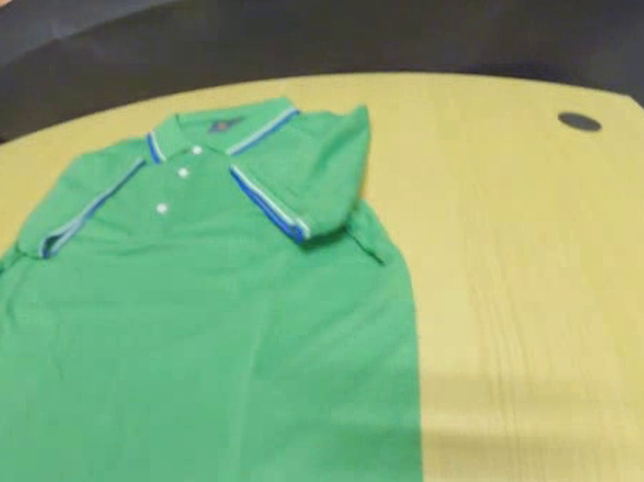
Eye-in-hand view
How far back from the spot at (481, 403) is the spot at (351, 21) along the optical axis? It's 356 millimetres farther away.
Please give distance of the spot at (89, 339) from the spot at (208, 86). It's about 509 millimetres.
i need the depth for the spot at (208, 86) About 646 millimetres.
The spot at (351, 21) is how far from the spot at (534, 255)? I get 461 millimetres.
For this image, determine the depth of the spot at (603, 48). It's 509 millimetres away.
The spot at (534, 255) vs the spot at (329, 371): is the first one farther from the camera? Yep
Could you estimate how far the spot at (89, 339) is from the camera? I'd estimate 266 millimetres.
